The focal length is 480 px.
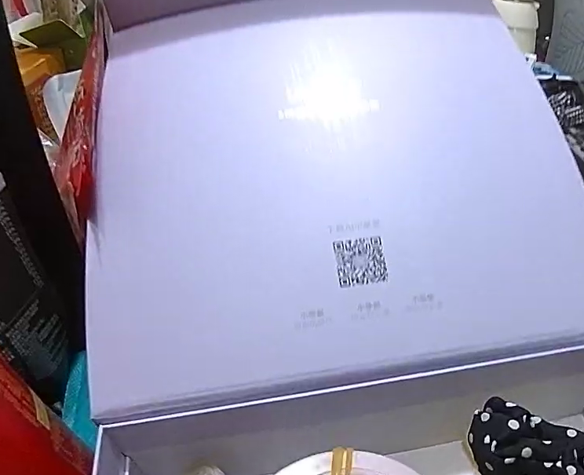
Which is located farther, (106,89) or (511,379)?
(106,89)

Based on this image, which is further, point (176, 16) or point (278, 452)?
point (176, 16)

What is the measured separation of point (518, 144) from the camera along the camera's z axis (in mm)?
204

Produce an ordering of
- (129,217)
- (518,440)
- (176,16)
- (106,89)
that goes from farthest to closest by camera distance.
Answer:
(176,16)
(106,89)
(129,217)
(518,440)

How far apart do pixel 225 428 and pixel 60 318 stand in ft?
0.429

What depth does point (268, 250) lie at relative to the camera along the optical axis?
186mm

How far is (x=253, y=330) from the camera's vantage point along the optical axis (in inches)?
6.82

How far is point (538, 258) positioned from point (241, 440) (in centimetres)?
14.1

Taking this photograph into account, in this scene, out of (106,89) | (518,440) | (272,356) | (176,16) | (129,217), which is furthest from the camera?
(176,16)

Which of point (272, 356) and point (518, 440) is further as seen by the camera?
point (272, 356)

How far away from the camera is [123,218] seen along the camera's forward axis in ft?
0.650

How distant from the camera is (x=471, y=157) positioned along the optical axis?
20.1 centimetres

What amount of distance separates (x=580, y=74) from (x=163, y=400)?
2.463ft

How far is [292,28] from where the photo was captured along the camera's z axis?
0.243 metres

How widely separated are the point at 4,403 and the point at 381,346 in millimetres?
138

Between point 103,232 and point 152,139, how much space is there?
4.9 cm

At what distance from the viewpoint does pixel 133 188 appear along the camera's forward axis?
8.03 inches

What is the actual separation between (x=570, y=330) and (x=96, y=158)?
21.9 cm

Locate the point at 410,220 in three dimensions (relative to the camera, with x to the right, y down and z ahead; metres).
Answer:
(0.047, -0.008, 0.188)

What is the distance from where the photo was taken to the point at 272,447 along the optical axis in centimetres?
17.9

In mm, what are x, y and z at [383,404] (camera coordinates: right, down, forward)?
(34, 62, 171)

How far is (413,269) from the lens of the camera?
179 mm

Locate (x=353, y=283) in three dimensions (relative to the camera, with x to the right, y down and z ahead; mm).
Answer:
(23, 17, 178)
